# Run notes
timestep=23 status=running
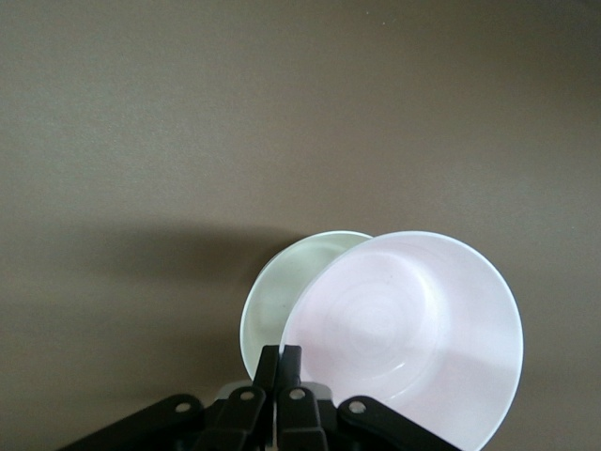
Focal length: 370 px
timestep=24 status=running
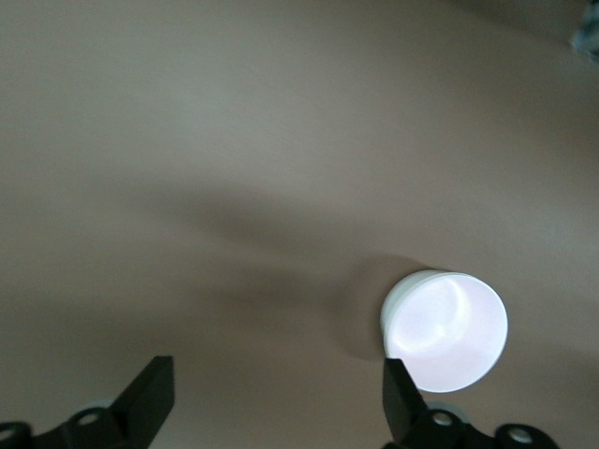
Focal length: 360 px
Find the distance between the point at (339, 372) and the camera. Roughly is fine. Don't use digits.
thirty-nine centimetres
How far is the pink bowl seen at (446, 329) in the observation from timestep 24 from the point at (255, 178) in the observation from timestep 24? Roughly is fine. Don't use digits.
twenty-five centimetres
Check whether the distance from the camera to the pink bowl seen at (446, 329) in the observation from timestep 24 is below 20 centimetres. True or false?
false
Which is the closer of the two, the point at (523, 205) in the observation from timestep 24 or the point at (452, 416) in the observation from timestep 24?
the point at (452, 416) in the observation from timestep 24
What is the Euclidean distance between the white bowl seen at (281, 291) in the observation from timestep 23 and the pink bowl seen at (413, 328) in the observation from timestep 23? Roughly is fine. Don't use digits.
nine centimetres
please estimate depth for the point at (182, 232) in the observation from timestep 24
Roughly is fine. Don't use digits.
thirty-three centimetres
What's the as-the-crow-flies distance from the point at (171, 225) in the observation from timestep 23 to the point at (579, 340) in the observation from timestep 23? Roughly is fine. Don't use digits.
thirty-eight centimetres
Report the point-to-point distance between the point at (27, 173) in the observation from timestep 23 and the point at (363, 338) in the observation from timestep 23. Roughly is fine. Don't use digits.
twenty centimetres
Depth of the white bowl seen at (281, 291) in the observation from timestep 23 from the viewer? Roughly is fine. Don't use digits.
twenty-four centimetres
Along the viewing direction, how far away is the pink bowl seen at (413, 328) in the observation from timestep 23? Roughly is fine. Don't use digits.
twenty centimetres
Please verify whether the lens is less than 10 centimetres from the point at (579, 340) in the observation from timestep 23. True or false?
false
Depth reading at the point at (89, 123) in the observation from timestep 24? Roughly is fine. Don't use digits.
thirty centimetres
